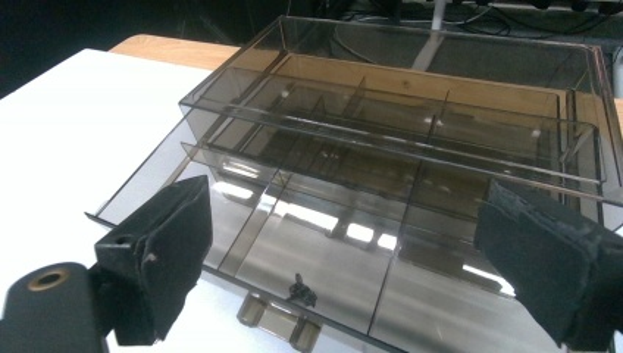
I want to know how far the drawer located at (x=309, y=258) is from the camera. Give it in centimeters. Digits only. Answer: 23.4
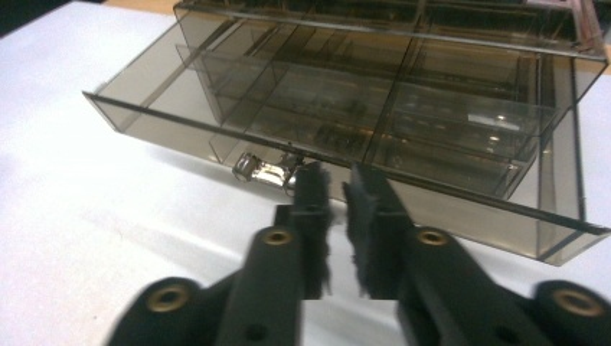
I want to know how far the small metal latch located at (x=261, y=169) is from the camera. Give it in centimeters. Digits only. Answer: 13.7
